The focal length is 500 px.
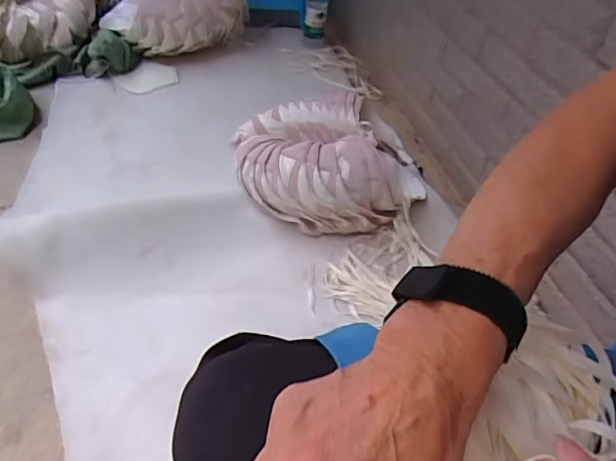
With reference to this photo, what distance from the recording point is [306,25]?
1629 millimetres

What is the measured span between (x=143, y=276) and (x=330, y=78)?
0.859 m

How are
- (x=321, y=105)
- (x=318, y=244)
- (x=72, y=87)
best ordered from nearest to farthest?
(x=318, y=244), (x=321, y=105), (x=72, y=87)

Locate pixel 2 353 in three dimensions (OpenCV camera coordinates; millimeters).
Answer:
(-478, 192, 810)

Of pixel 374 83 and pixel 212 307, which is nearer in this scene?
pixel 212 307

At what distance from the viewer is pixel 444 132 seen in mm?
1083

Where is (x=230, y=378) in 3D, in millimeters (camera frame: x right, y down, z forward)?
(-48, 92, 315)

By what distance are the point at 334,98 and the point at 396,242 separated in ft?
1.144

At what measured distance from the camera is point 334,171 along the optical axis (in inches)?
34.75

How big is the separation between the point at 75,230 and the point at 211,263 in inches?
9.90

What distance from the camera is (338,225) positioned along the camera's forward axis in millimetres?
940

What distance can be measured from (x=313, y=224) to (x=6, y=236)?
0.549 m

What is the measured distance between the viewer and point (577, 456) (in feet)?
0.692

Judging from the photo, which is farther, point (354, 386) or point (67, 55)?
point (67, 55)

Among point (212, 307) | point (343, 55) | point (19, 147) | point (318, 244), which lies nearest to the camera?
point (212, 307)

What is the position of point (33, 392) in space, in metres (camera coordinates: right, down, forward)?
(-0.406, 0.240, 0.766)

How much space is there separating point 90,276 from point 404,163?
671 mm

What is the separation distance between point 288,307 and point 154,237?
0.938ft

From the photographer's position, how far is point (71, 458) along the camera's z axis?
68.5 cm

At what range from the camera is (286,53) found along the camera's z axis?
146.7 cm

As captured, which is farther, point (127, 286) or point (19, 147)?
point (19, 147)

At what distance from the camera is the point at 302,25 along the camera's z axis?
1.674 m

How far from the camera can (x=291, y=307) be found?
86.5 centimetres
